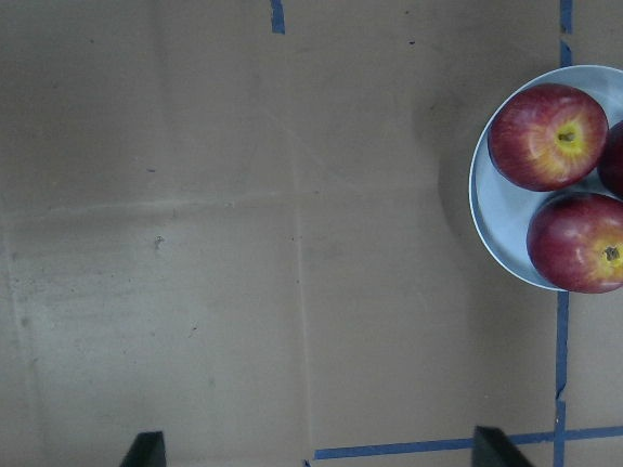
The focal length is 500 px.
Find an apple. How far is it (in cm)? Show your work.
Position in the image: (547, 135)
Opposite edges: (497, 113), (597, 160)
Size in the image = √((597 − 497)² + (160 − 113)²) = 110 px
Real size ≈ 7.7 cm
Distance from the camera = focal length × real size ÷ size in the image = 500 × 7.7 ÷ 110 = 35.0 cm
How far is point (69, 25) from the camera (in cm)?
40.8
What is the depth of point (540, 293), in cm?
44.8
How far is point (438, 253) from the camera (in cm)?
44.1
